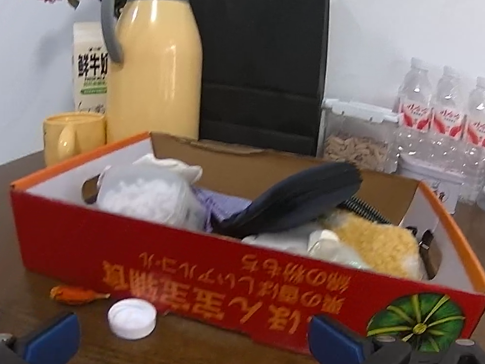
Jaw opening for the white cap at (133, 317)?
(a) 4.9 cm (b) 8.0 cm (c) 1.9 cm (d) 3.0 cm
=> d
Please report the distance between the lens and the red cardboard box.
(a) 34.7 cm (b) 6.6 cm (c) 20.0 cm (d) 11.5 cm
=> c
